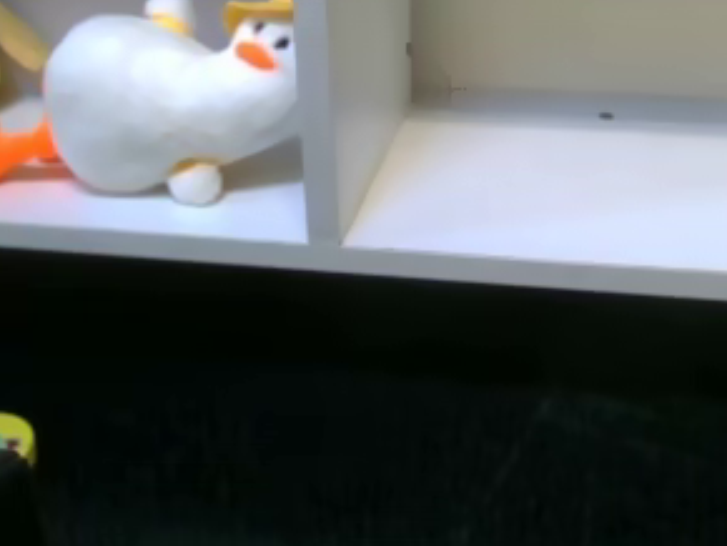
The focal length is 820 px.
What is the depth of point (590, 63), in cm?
47.5
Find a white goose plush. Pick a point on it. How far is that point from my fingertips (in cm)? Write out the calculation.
Where the fingertips would meet: at (431, 472), depth ≈ 9.9 cm
White goose plush: at (164, 108), depth ≈ 33.5 cm
Forward = object depth - fingertip depth = 33.5 - 9.9 = 23.6 cm
Right of the fingertips ≈ -10.9 cm
Down from the fingertips ≈ -7.6 cm
Total distance = sqrt(forward^2 + right^2 + down^2) = sqrt(23.6^2 + (-10.9)^2 + (-7.6)^2) = 27.1 cm
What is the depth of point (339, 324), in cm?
43.3
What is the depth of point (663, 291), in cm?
31.2
